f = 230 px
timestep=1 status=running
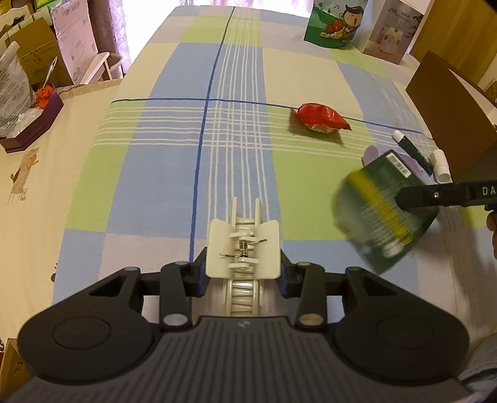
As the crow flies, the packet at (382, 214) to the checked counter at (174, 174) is 18.5 centimeters.
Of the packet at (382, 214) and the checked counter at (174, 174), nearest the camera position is the packet.
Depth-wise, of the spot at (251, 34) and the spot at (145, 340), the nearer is the spot at (145, 340).
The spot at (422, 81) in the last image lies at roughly 30.6 centimeters from the camera.
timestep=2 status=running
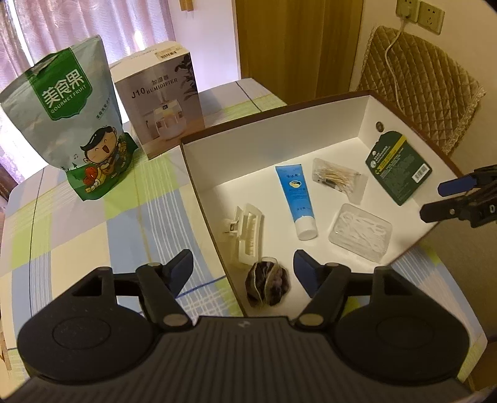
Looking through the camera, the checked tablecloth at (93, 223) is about 34.8 centimeters away.
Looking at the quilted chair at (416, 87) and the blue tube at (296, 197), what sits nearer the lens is the blue tube.
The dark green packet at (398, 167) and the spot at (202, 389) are 39.7 centimeters apart.
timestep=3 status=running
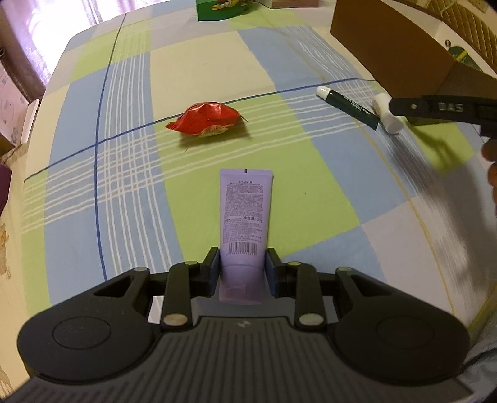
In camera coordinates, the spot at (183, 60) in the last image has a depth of 27.3 centimeters.
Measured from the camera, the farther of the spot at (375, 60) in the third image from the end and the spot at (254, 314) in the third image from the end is the spot at (375, 60) in the third image from the end.
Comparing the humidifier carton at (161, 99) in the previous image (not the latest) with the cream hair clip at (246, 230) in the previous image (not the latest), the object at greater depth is the humidifier carton.
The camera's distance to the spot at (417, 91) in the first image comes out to 32.9 centimeters.
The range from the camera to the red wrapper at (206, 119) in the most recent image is 19.3 centimeters.
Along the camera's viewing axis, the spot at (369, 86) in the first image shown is 33.5 centimeters out.
